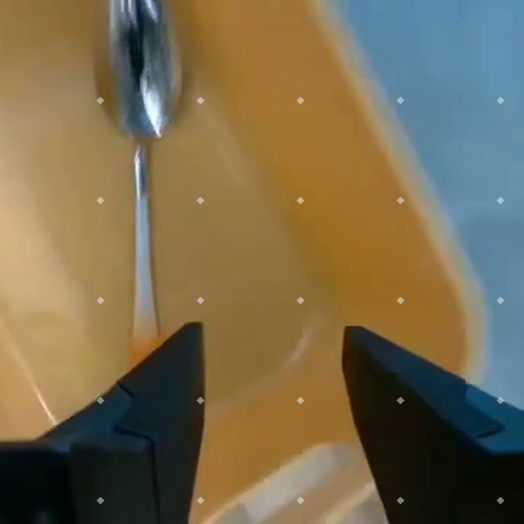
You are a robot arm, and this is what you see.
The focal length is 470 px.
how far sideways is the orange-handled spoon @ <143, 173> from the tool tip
2.0 inches left
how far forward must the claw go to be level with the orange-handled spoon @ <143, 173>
3.7 inches
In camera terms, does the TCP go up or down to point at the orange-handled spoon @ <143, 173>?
up
